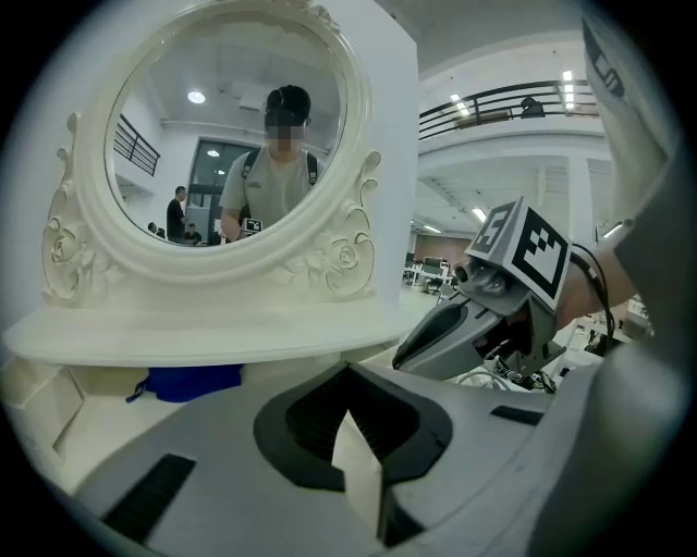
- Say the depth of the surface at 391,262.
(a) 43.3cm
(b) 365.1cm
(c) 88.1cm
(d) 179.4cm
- a
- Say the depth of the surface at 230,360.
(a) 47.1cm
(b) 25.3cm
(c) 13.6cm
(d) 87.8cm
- c
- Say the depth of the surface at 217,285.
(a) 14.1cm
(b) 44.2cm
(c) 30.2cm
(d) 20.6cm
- d
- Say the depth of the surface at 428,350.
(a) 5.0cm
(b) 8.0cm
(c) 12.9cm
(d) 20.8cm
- c
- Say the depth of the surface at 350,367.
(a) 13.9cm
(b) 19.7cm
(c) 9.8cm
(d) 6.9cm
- c
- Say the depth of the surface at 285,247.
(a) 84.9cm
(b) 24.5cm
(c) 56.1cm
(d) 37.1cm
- b
